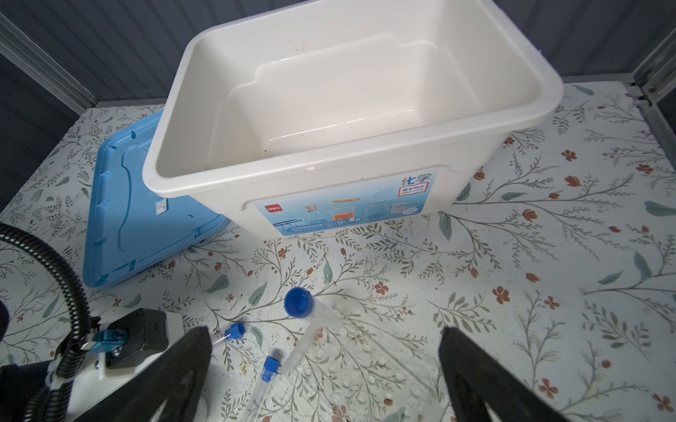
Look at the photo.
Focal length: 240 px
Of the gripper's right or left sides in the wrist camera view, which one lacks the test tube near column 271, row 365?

right

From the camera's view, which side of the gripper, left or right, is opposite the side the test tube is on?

right

